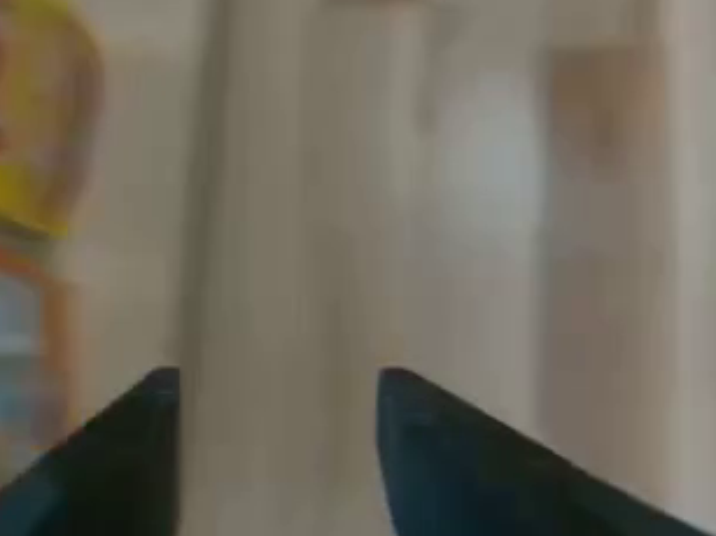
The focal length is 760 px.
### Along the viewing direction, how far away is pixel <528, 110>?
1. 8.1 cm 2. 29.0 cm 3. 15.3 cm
2. 29.0 cm

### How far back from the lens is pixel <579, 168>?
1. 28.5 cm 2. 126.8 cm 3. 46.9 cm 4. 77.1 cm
1. 28.5 cm

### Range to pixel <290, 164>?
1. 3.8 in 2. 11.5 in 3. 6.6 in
2. 11.5 in

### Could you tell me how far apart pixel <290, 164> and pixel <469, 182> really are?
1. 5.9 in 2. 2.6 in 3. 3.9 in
2. 2.6 in

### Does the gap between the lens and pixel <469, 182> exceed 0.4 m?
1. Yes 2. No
2. No

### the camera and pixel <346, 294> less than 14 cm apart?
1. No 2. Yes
1. No

